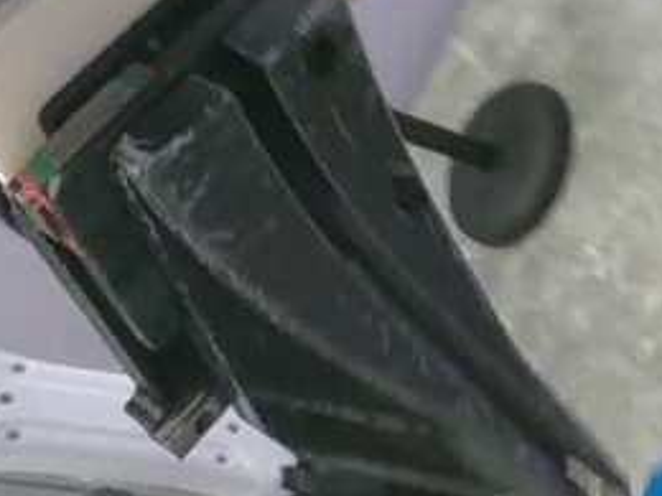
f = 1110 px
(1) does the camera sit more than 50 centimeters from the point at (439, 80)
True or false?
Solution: True
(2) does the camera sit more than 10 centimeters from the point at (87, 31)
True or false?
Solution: True
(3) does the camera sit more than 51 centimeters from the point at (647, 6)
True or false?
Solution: True
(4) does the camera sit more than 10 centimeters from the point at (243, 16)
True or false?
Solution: True
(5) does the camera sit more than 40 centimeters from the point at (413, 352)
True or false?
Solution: False
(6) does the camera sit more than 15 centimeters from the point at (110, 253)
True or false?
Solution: True
